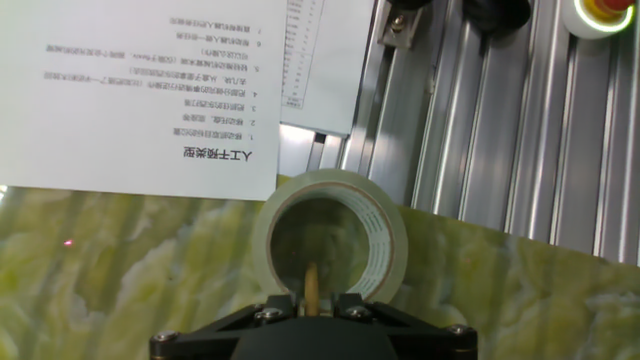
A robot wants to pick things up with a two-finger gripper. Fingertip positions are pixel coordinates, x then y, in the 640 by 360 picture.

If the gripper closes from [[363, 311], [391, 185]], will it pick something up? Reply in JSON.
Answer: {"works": true}

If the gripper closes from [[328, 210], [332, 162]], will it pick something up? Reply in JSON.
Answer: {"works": true}

